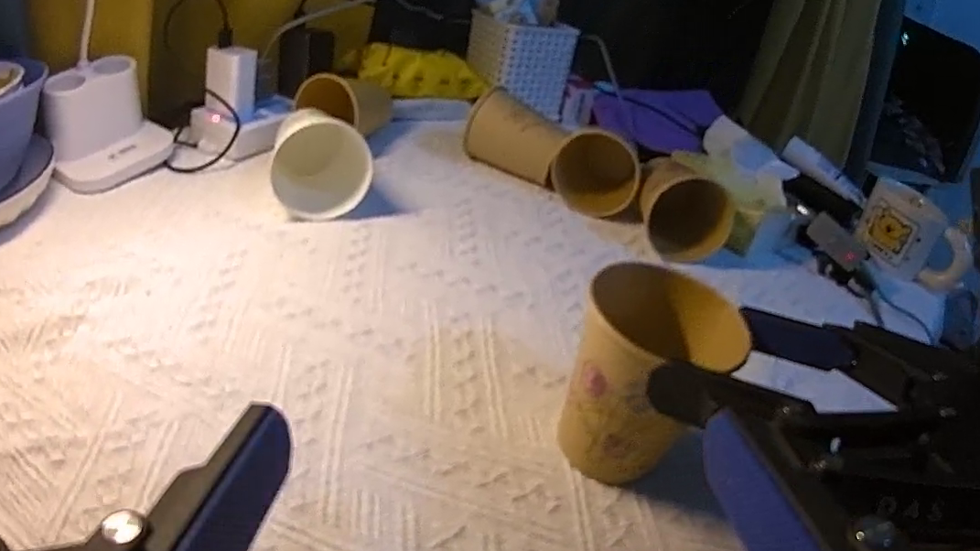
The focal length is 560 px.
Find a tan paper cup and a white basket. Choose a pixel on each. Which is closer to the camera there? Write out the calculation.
Tan paper cup: at (514, 139), depth ~ 47.3 cm
White basket: at (530, 60), depth ~ 59.1 cm
Comparison: 47.3 < 59.1
Closer to the camera: tan paper cup
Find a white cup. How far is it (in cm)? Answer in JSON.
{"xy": [321, 167], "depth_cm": 36.8}
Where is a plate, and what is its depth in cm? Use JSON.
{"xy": [11, 205], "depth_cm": 26.7}
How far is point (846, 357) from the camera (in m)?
0.20
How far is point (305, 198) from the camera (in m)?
0.37
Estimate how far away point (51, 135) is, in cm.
33.2
